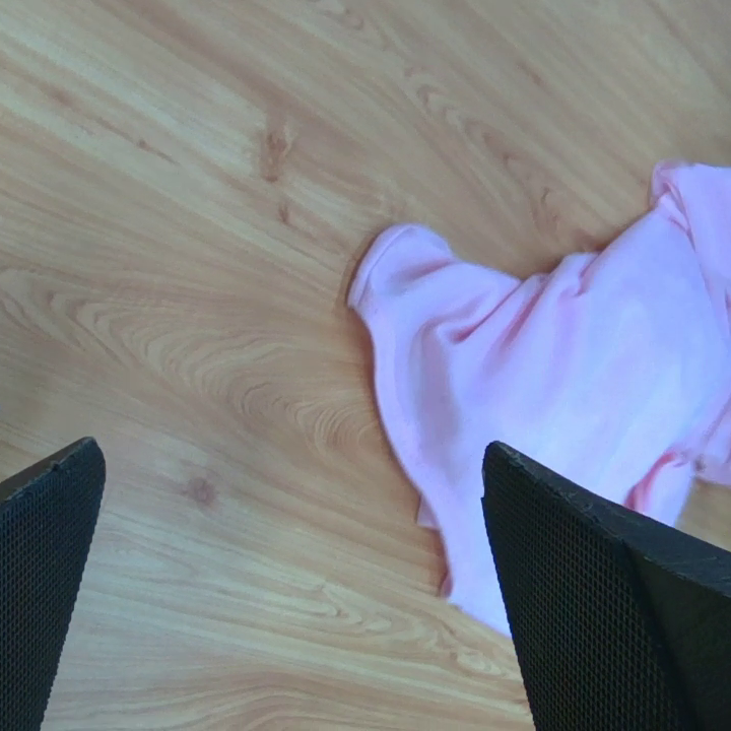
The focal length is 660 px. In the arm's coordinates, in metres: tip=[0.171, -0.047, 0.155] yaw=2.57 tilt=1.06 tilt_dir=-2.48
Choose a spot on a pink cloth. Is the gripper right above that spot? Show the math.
Pink cloth: pixel (590, 363)
Going straight down, the gripper lands at: (110, 441)
Offset right in the image ≈ 0.294 m
Offset up in the image ≈ 0.049 m
Image right, in the arm's axes = (cos(yaw), sin(yaw)) = (cos(2.57), sin(2.57)) = (-0.841, 0.541)
Image up, in the arm's axes = (-sin(yaw), cos(yaw)) = (-0.541, -0.841)
Move = offset right × image right + offset up × image up = 0.294 × (-0.841, 0.541) + 0.049 × (-0.541, -0.841) = (-0.274, 0.118) m
New position = tip + move = (0.171, -0.047) + (-0.274, 0.118) = (-0.103, 0.071) m
Distance to move = √((-0.274)² + 0.118²) = 0.298 m
Lined up (within 0.02 m)? 0.298 ≥ 0.02, so no
